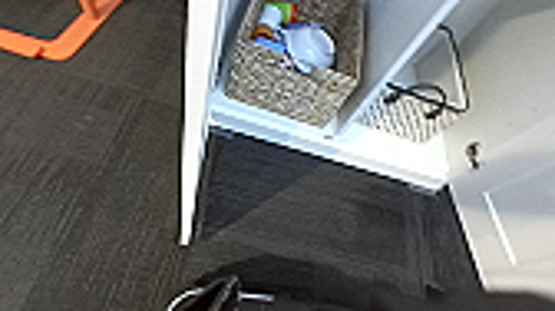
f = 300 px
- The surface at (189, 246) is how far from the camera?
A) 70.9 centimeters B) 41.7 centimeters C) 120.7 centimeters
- A
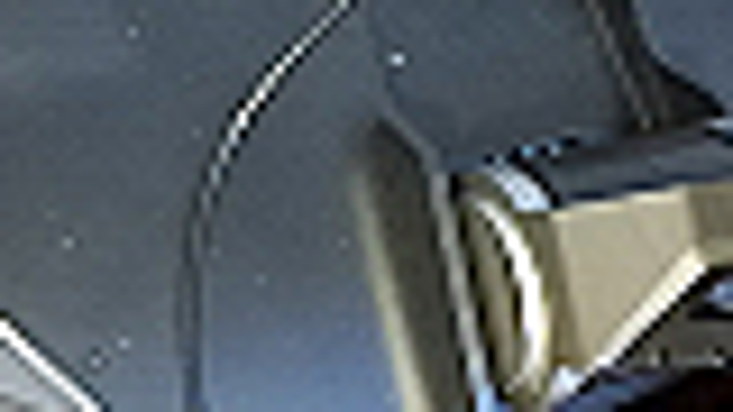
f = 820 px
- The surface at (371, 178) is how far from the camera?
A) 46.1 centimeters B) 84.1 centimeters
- A
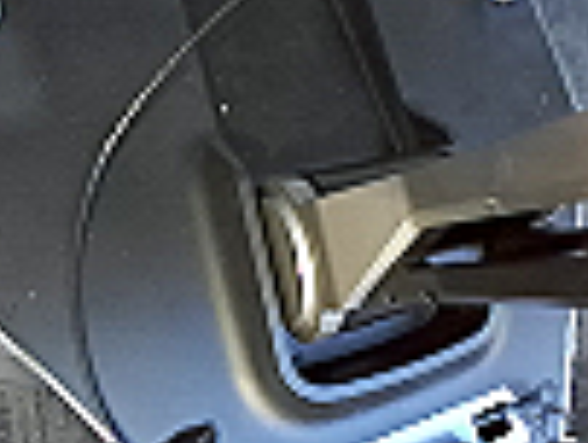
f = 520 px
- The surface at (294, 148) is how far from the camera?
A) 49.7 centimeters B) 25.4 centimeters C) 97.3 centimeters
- A
